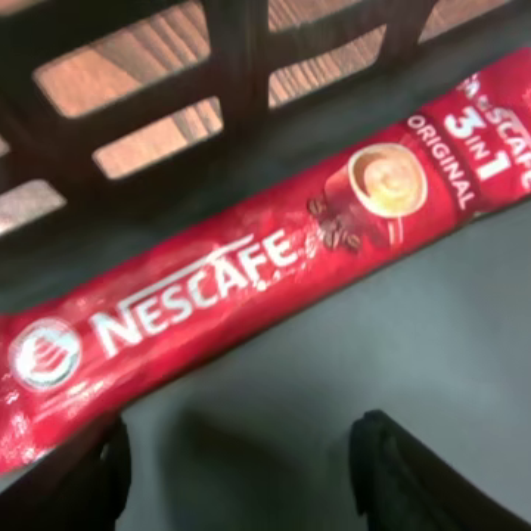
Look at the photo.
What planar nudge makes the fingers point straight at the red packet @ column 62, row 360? 1.5 inches to the left; 0.3 inches up
